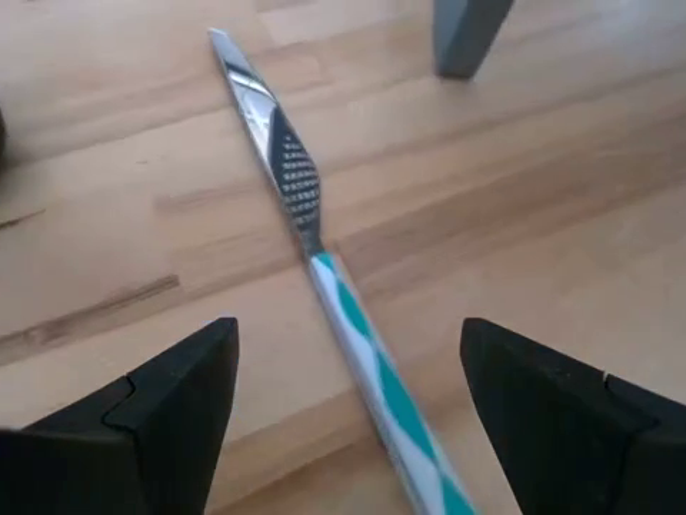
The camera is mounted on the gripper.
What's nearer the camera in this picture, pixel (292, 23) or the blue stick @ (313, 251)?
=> The nearer one is the blue stick @ (313, 251).
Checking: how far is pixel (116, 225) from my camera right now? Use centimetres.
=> Roughly 14.5 centimetres from the viewpoint.
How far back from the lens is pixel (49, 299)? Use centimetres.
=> Roughly 13.2 centimetres from the viewpoint.
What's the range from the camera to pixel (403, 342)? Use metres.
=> Close to 0.141 metres.
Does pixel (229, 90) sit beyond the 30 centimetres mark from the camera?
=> Nope
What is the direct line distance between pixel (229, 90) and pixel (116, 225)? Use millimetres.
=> The distance is about 69 millimetres.
